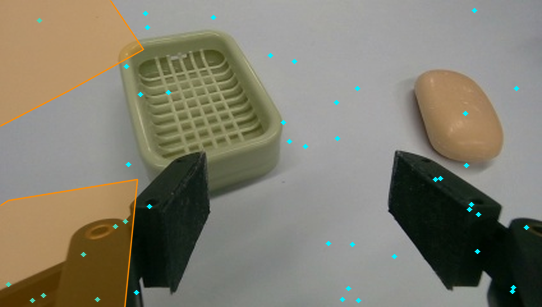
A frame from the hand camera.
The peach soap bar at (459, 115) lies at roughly 20.3cm from the camera.
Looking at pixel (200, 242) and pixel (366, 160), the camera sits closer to pixel (200, 242).
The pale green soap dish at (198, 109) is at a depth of 19.1cm.
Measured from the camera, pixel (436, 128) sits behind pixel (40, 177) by 3.6cm.
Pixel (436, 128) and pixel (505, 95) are 12.1cm apart.
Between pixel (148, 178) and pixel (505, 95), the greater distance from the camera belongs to pixel (505, 95).
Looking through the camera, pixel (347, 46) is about 28.2cm away.
